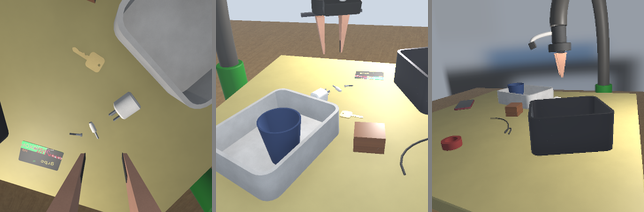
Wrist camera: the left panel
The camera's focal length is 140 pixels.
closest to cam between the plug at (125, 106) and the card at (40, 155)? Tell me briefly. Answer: The plug, it seems.
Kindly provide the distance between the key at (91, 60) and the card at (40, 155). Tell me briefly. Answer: They're about 0.225m apart.
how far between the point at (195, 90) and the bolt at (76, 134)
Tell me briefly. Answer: Approximately 0.221m.
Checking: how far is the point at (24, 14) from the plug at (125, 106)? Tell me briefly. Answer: approx 0.199m
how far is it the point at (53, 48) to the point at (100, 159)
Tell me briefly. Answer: 0.232m or so.
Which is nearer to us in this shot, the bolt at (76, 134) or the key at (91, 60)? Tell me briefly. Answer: Looks like the key.
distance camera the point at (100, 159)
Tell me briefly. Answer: 0.297m or so.
